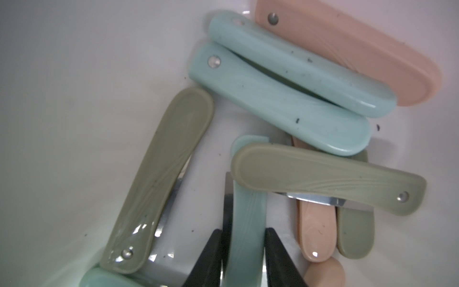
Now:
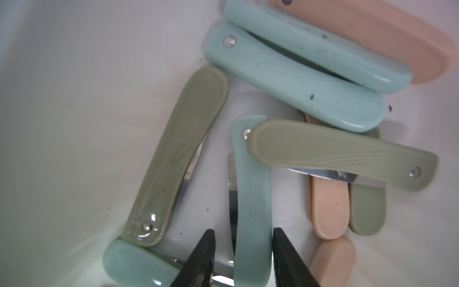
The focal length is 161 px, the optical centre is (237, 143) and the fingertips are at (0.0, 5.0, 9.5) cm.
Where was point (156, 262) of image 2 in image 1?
out of view
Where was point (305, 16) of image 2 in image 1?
[291, 37]
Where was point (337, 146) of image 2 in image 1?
[323, 170]
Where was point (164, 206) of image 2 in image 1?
[145, 230]
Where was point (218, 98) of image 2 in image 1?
[202, 120]
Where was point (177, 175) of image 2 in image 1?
[159, 198]
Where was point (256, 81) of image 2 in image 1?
[242, 103]
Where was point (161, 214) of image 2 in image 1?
[142, 240]
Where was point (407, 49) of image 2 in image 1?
[392, 73]
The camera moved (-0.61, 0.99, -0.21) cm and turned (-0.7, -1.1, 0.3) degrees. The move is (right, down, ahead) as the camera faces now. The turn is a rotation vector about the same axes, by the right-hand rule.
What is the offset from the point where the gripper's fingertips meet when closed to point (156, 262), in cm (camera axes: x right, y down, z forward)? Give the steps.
In image 1: out of view, so can't triangulate
Depth by eye ≈ 8.5 cm
Right of the camera ≈ -4.2 cm
Down from the camera ≈ 5.8 cm
From the fingertips = (right, down, depth) - fingertips = (-4.2, 5.8, 8.5) - (0.0, 5.0, 9.5) = (-4.2, 0.8, -1.0) cm
Between the fingers? maybe
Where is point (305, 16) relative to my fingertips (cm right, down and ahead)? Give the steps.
In image 1: (291, 37)
Lens distortion: small
Corrected for the turn = (291, 37) rotated by (0.7, 1.1, -0.3) degrees = (294, 33)
Disparity in y = 33 - 16 = 17 px
Pixels from centre = 33 - 143 = -110 px
Depth = (focal length · move down - pixels from centre · move ahead) / disparity = (161 · 0.99 - (-110) · (-0.21)) / 17 = (159.39 - 23.1) / 17 = 136.29 / 17 = 8.0 cm
Right of the camera ≈ 3.4 cm
Down from the camera ≈ -5.9 cm
From the fingertips = (right, down, depth) - fingertips = (3.4, -5.9, 8.0) - (0.0, 5.0, 9.5) = (3.4, -10.9, -1.5) cm
Between the fingers? no
